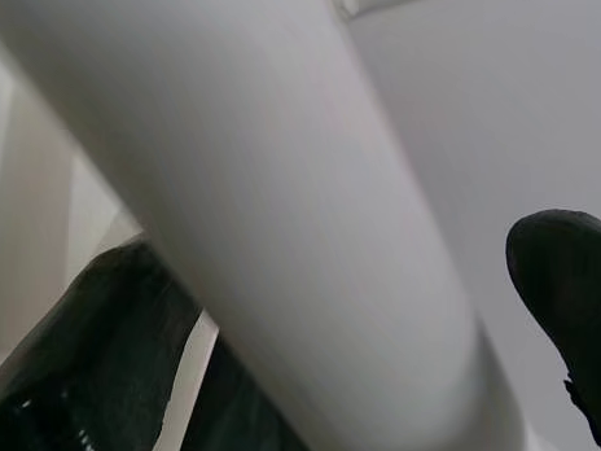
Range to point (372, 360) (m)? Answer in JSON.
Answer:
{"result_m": 0.064}
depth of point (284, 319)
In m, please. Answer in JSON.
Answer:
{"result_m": 0.062}
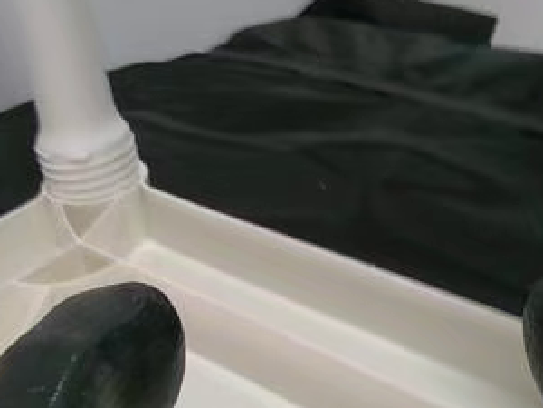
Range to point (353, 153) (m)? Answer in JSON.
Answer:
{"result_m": 0.496}
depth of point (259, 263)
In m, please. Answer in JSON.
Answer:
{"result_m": 0.322}
